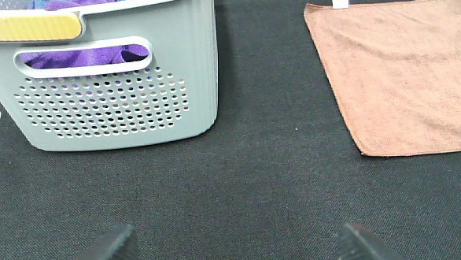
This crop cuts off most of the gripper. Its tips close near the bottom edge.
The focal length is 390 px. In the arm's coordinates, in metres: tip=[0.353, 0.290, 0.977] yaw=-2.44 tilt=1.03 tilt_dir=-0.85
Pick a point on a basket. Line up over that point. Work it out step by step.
Basket: pixel (154, 100)
Going straight down, the gripper lands: below the image
Offset right in the image ~ -0.088 m
Offset up in the image ~ 0.249 m
Image right, in the arm's axes = (cos(yaw), sin(yaw)) = (cos(-2.44), sin(-2.44)) = (-0.764, -0.645)
Image up, in the arm's axes = (-sin(yaw), cos(yaw)) = (0.645, -0.764)
Move = offset right * image right + offset up * image up = -0.088 * (-0.764, -0.645) + 0.249 * (0.645, -0.764) = (0.228, -0.133) m
Goal = tip + move = (0.353, 0.290) + (0.228, -0.133) = (0.581, 0.157) m
Length of the move = sqrt(0.228**2 + (-0.133)**2) = 0.264 m
Lined up to begin with (within 0.02 m)? 0.264 >= 0.02, so no
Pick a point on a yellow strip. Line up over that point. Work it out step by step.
Yellow strip: pixel (49, 26)
Going straight down, the gripper lands: below the image
Offset right in the image ~ -0.153 m
Offset up in the image ~ 0.229 m
Image right, in the arm's axes = (cos(yaw), sin(yaw)) = (cos(-2.44), sin(-2.44)) = (-0.764, -0.645)
Image up, in the arm's axes = (-sin(yaw), cos(yaw)) = (0.645, -0.764)
Move = offset right * image right + offset up * image up = -0.153 * (-0.764, -0.645) + 0.229 * (0.645, -0.764) = (0.265, -0.076) m
Goal = tip + move = (0.353, 0.290) + (0.265, -0.076) = (0.618, 0.214) m
Length of the move = sqrt(0.265**2 + (-0.076)**2) = 0.276 m
Lined up to begin with (within 0.02 m)? 0.276 >= 0.02, so no
